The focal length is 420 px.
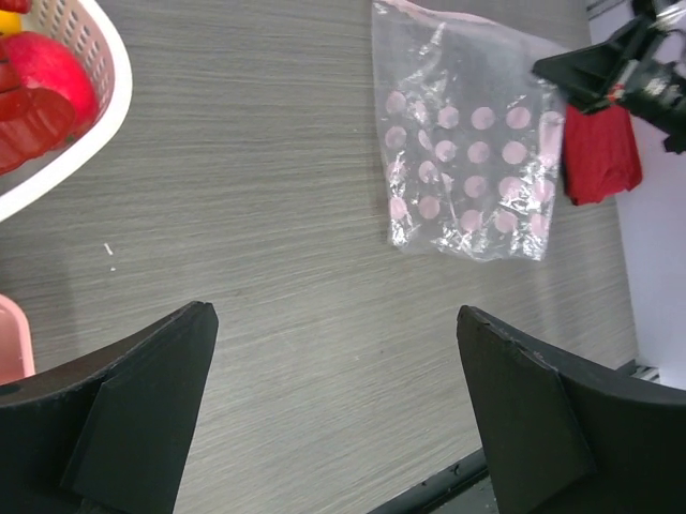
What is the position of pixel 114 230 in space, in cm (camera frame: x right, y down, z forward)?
(-19.9, -2.5, 36.1)

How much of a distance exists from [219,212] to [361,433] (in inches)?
11.35

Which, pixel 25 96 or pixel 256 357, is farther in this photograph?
pixel 256 357

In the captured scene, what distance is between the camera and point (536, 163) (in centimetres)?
51.4

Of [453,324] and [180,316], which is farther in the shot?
[453,324]

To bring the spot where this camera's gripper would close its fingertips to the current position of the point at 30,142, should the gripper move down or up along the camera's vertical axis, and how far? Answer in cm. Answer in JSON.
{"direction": "up", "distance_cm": 8.9}

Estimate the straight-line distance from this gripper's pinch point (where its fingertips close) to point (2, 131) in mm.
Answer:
234

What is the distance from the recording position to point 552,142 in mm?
507

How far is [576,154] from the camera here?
2.298 ft

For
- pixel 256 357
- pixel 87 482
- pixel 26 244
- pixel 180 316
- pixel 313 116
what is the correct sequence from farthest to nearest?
1. pixel 313 116
2. pixel 256 357
3. pixel 26 244
4. pixel 180 316
5. pixel 87 482

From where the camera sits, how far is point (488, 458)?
11.8 centimetres

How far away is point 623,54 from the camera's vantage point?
45.7 centimetres

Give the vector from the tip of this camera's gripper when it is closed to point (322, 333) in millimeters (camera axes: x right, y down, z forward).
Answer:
(-20, 62, 309)

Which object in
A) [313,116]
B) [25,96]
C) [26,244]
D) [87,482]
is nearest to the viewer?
[87,482]

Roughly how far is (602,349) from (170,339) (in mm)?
822

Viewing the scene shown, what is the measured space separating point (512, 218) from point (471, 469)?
339 mm

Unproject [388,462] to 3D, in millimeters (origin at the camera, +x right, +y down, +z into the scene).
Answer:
(52, 238, 491)

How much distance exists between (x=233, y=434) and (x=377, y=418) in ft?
0.56

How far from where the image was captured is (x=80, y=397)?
2.83 inches

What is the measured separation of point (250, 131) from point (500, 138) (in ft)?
1.00

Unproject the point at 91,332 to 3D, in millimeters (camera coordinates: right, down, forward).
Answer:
(-210, 61, 347)

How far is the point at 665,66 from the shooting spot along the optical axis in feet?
1.50

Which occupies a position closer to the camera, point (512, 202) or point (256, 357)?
point (256, 357)

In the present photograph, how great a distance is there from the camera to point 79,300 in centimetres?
34.5

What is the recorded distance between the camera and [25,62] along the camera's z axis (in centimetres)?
27.1

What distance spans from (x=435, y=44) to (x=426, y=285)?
31.0 cm

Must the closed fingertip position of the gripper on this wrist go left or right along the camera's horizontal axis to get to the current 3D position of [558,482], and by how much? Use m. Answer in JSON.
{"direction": "right", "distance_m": 0.045}
